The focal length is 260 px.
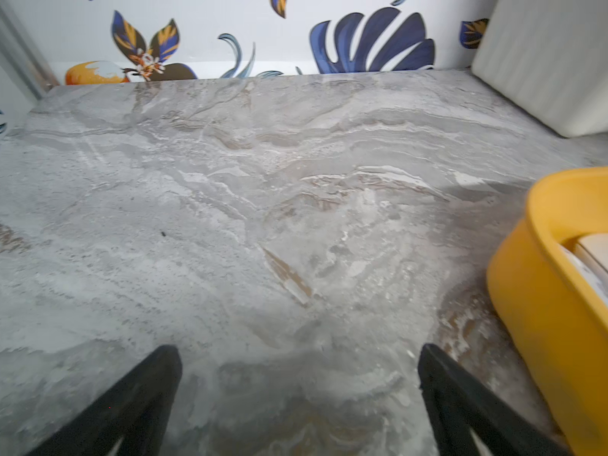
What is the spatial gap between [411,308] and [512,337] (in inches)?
2.11

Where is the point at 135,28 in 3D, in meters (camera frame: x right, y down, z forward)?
(-0.216, -0.239, 0.313)

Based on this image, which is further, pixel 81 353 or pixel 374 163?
pixel 374 163

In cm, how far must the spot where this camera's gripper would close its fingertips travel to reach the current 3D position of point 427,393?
4.9

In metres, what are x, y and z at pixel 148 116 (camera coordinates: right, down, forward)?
(-0.179, -0.120, 0.285)

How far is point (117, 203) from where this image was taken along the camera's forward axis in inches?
8.23

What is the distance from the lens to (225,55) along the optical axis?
35.1 centimetres

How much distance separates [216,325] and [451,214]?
0.19 m

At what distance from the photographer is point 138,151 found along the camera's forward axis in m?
0.25

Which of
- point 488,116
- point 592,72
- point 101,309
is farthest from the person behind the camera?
point 488,116

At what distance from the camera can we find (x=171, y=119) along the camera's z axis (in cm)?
28.2

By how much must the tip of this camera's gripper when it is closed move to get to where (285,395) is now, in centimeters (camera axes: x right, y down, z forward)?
(-0.8, 3.5, 3.9)

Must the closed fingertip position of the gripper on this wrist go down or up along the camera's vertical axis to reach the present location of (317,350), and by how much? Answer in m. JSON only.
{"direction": "down", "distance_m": 0.018}

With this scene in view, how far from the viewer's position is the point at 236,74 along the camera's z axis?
1.217 feet

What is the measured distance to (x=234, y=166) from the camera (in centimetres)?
23.8

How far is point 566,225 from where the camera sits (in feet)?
0.53

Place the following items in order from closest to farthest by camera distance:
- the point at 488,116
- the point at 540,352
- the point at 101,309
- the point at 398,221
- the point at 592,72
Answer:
the point at 540,352 → the point at 101,309 → the point at 398,221 → the point at 592,72 → the point at 488,116

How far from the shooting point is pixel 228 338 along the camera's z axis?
151 mm

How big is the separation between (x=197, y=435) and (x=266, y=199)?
0.15m

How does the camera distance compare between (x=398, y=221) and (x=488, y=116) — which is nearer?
(x=398, y=221)

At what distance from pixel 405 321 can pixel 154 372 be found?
134 millimetres

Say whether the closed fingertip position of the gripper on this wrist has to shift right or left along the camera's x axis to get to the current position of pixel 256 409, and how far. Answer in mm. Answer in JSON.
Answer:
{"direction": "left", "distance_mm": 23}

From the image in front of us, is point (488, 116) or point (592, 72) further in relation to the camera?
point (488, 116)

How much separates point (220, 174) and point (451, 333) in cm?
21.0

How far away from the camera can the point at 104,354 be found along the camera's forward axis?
145mm

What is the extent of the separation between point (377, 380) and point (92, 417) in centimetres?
12.4

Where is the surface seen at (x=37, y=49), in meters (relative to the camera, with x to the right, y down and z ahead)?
(-0.340, -0.213, 0.310)
